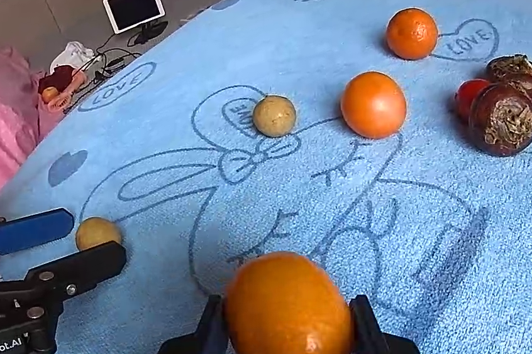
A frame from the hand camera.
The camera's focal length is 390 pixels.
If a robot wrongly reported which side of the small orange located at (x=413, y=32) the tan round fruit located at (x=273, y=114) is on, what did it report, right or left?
Right
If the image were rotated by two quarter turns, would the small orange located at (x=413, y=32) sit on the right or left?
Left
